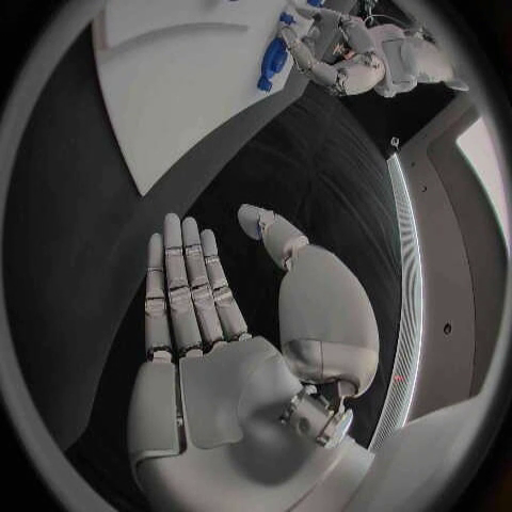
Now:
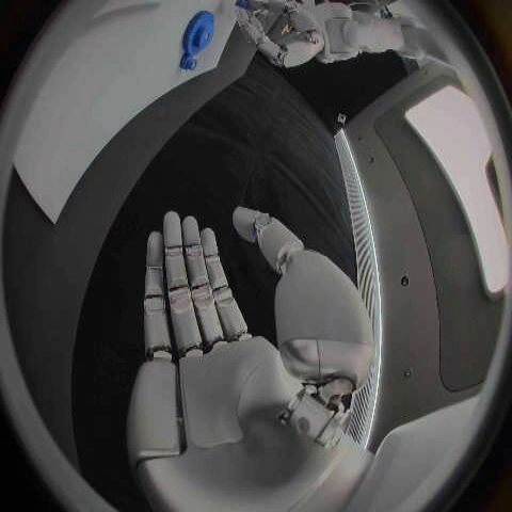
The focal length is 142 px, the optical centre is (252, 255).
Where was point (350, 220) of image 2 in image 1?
[399, 251]
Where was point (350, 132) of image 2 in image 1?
[403, 157]
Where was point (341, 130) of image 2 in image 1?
[395, 154]
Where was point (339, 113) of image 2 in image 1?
[393, 136]
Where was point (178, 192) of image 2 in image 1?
[237, 199]
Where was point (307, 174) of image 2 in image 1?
[359, 198]
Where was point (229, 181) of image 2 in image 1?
[285, 196]
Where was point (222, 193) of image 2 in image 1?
[277, 206]
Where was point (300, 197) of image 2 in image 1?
[351, 221]
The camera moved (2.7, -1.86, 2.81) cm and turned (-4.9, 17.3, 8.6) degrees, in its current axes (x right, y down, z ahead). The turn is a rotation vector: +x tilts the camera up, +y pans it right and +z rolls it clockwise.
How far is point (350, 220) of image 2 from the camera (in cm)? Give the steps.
In image 1: (399, 251)
Lens distortion: too large to triangulate
Estimated depth ≈ 155.1 cm
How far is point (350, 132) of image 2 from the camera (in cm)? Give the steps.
In image 1: (403, 157)
Lens distortion: too large to triangulate
Estimated depth ≈ 182.9 cm
